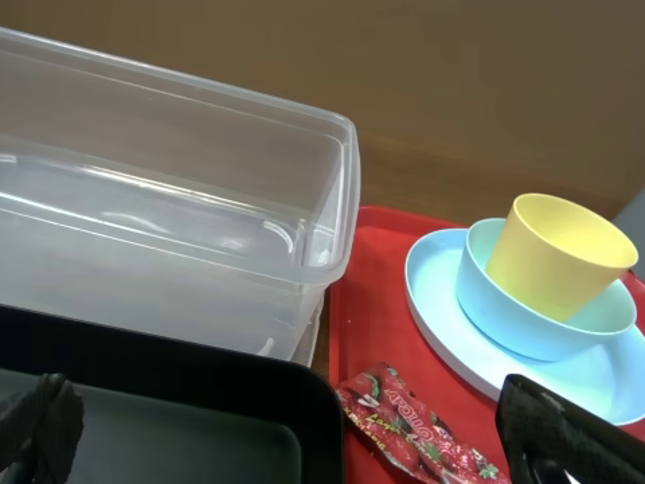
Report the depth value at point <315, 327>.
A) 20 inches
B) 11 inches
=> B
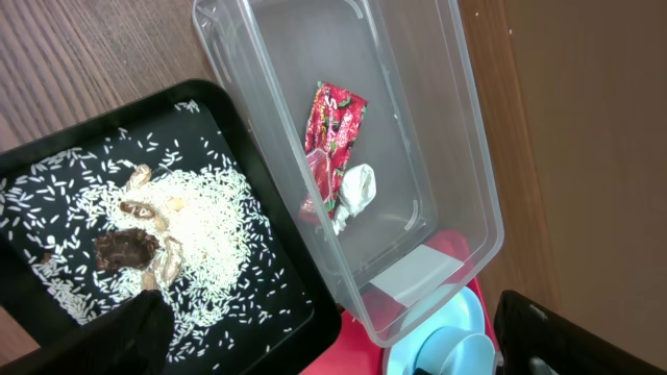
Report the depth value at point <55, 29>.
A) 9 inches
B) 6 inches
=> A
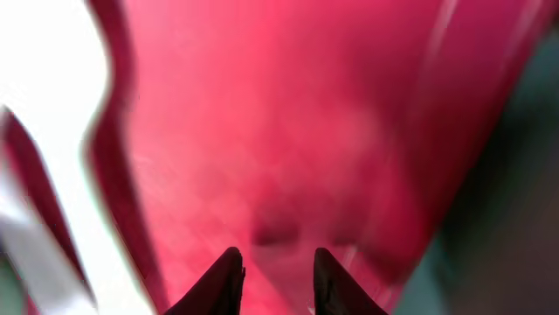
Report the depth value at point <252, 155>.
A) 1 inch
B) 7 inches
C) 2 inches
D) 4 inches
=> D
